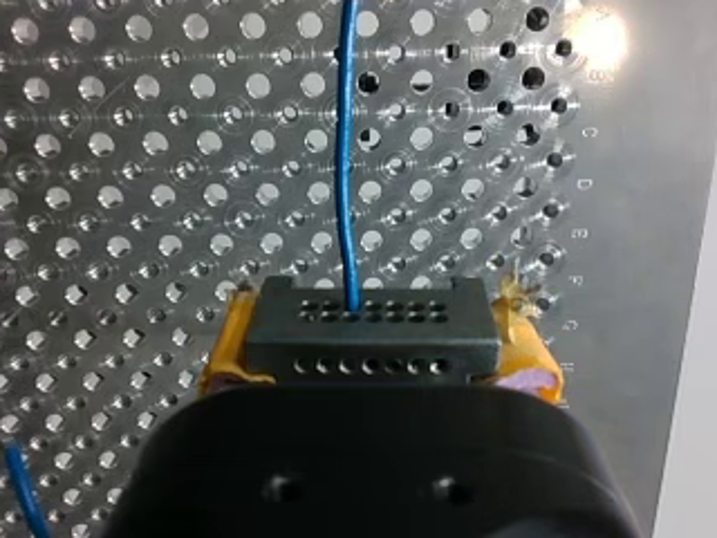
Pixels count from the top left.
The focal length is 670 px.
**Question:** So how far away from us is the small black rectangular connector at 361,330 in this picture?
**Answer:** Approximately 111 mm

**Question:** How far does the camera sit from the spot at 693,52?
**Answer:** Approximately 262 mm

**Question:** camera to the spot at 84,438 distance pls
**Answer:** Approximately 305 mm

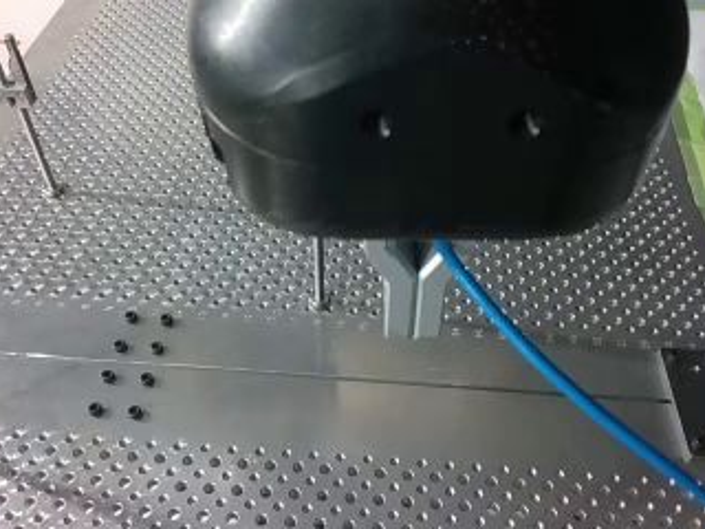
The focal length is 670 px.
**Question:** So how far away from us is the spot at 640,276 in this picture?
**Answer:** Approximately 619 mm

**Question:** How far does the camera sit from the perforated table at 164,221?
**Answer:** Approximately 658 mm

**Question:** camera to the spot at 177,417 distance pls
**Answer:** Approximately 509 mm

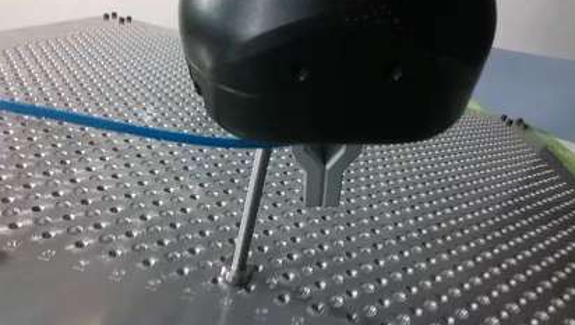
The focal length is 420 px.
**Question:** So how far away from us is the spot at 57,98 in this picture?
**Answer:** Approximately 422 mm

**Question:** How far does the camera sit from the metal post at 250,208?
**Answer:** Approximately 227 mm

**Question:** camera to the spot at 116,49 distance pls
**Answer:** Approximately 626 mm

